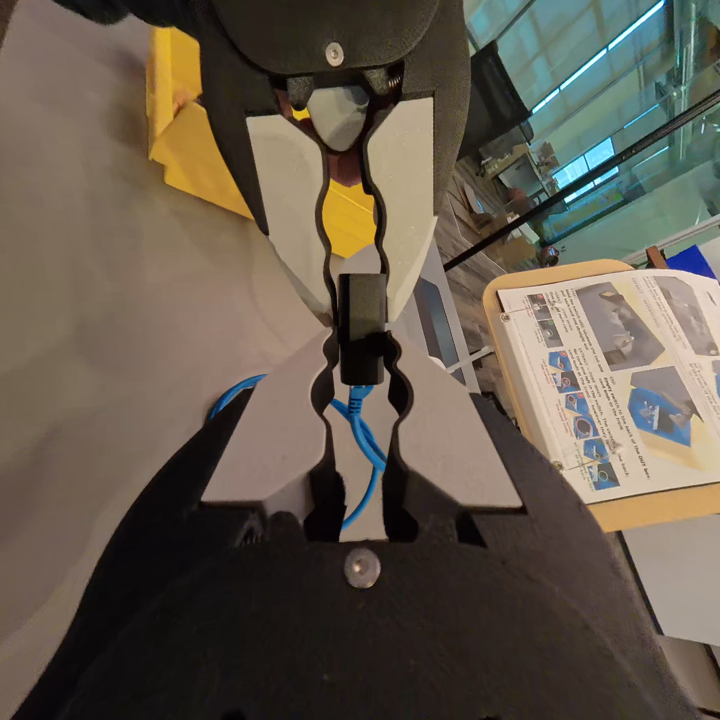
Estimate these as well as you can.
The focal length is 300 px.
Point (606,290) lies at roughly 43 cm from the camera.
Point (606,290) and point (646,174) are 587 cm apart.
The vector from point (327,292) to point (628,54) has a length of 734 cm.
distance from point (643,367) to point (31,136) is roughly 69 cm
Seen from the camera, point (327,292) lies at a depth of 14 cm.
Point (646,174) sits 425 cm from the camera.
